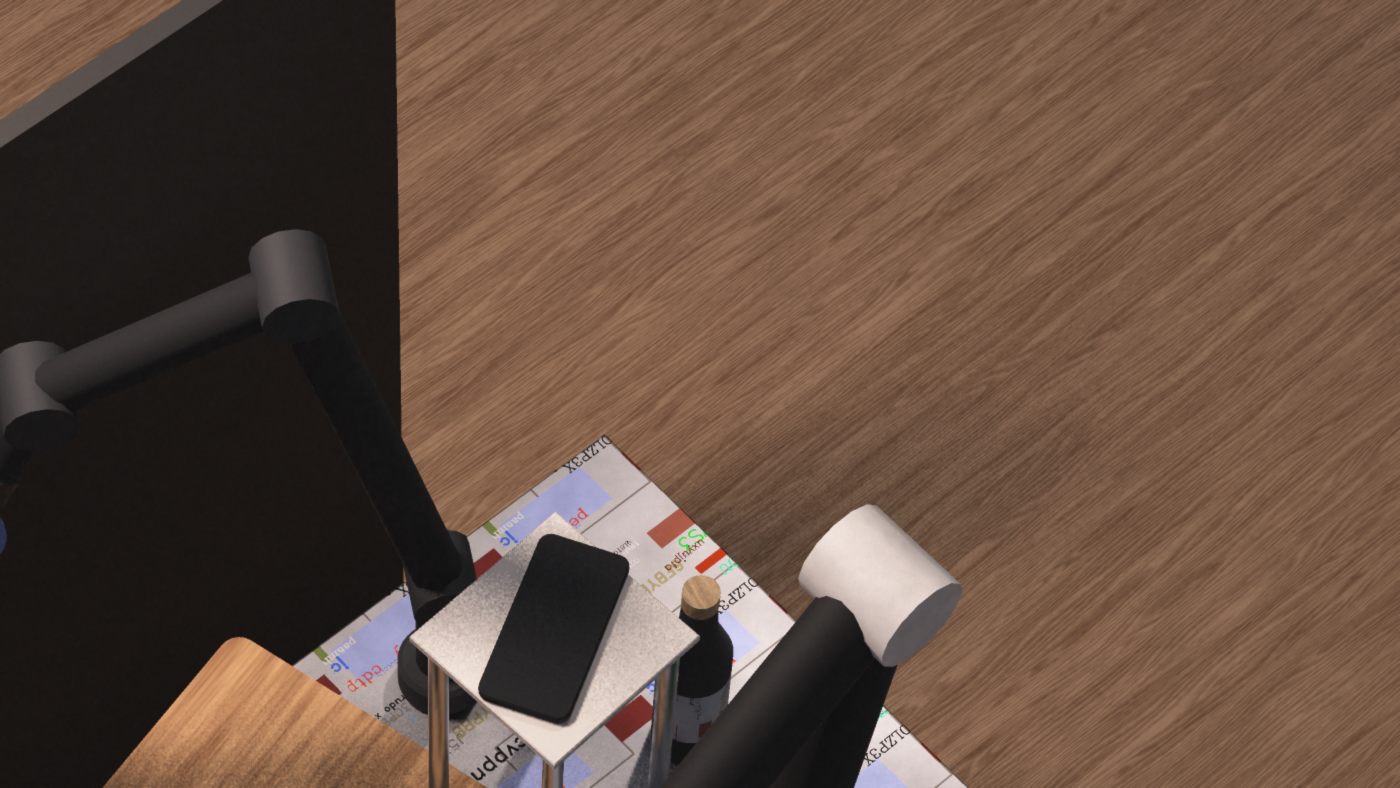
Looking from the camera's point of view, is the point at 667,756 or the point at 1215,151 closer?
the point at 667,756

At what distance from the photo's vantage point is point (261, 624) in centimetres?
430.6

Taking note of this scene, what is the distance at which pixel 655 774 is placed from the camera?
3586 millimetres

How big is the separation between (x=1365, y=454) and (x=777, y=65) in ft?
2.544

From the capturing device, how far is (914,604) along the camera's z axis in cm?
293.1

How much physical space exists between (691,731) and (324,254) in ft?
2.067

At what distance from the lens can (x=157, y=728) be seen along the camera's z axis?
3659mm

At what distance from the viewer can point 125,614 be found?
13.405 ft

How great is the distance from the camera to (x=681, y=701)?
357.7 cm

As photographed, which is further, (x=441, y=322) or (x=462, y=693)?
(x=441, y=322)

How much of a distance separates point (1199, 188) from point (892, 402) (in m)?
0.441

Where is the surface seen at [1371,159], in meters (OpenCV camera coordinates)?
(0.729, -0.255, 4.926)

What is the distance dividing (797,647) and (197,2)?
32.80 inches

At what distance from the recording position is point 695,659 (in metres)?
3.534

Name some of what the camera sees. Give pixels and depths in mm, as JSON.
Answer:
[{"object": "phone", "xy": [554, 628], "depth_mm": 3400}]

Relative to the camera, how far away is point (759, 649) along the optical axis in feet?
12.230

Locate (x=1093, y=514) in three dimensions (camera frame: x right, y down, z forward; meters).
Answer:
(0.405, 0.124, 4.668)

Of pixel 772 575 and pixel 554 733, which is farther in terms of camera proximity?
pixel 772 575
